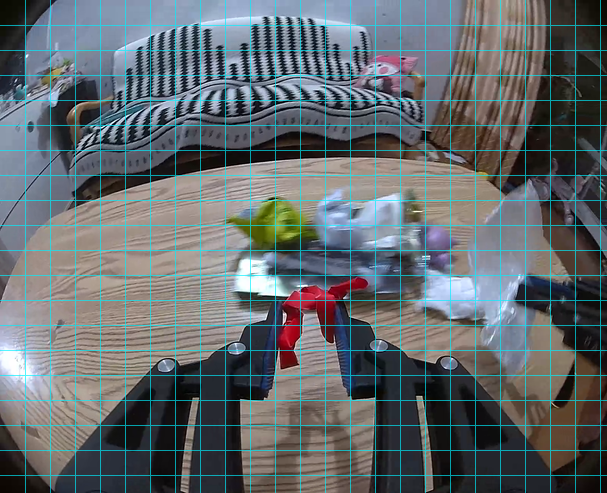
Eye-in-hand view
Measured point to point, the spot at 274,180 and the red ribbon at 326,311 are 29.4cm apart.
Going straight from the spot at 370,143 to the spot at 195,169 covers 75.5cm.
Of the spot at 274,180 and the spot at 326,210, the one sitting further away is the spot at 274,180.
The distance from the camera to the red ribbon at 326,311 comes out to 10.8cm.
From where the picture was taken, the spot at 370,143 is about 95.3cm away.
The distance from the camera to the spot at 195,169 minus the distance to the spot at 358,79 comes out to -25.4cm.
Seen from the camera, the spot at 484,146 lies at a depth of 143.4cm.
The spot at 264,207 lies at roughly 22.2cm from the camera.
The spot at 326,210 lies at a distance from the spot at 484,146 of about 214.5cm.
